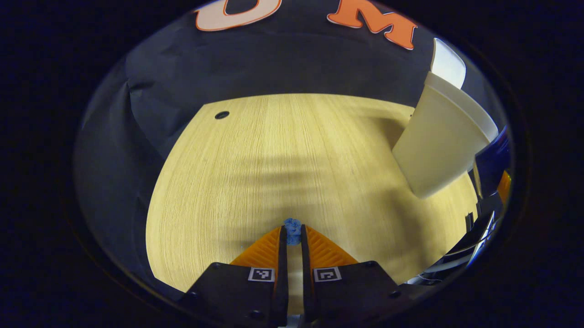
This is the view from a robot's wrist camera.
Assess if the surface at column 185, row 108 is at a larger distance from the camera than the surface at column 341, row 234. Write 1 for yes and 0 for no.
1
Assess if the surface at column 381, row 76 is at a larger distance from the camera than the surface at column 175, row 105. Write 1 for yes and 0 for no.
0
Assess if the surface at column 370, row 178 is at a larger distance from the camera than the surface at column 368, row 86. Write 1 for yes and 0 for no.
0
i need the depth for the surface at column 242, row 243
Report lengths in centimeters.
16.0
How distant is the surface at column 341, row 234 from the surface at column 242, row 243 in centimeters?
13.2
